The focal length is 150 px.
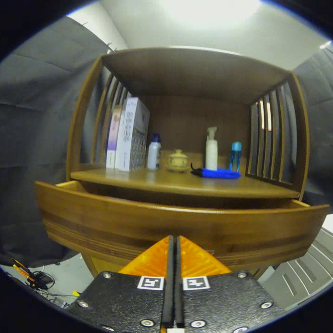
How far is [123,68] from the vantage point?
14.84 inches

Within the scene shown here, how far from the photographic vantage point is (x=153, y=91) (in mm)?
570

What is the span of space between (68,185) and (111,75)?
40.8 centimetres

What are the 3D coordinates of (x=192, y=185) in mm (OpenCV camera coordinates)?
(54, 43, 301)

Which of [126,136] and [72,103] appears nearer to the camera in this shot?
[126,136]

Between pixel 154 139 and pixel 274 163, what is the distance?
398 mm

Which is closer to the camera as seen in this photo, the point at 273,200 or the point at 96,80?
the point at 273,200

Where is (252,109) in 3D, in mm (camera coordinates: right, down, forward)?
(368, -292, 541)

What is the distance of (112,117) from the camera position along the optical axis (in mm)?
455

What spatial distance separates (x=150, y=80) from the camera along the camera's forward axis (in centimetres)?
46.9

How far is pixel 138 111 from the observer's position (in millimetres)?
436

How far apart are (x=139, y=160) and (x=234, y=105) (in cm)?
50.0

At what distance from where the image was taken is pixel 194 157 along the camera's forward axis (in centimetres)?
61.0

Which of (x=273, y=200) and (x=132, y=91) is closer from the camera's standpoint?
(x=273, y=200)

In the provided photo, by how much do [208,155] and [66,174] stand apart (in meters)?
0.448

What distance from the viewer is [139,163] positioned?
0.512 m

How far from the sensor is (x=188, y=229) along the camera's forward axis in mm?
136
